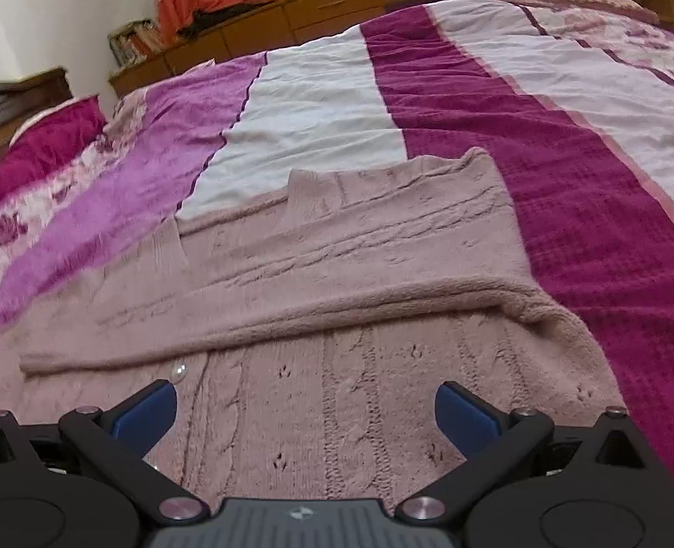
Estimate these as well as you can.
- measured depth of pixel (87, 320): 0.334 m.
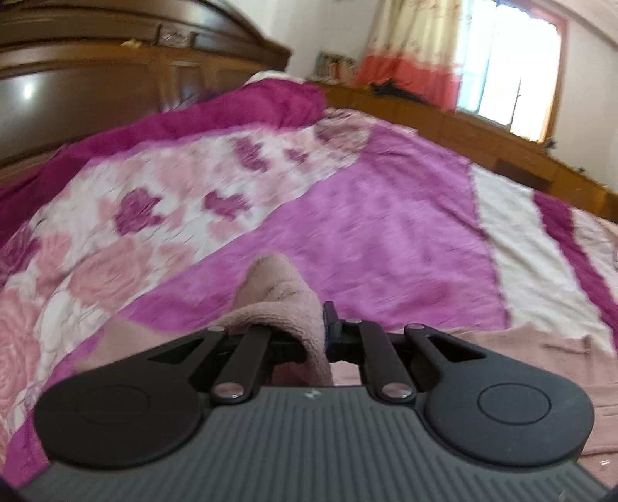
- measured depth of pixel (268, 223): 0.455 m.
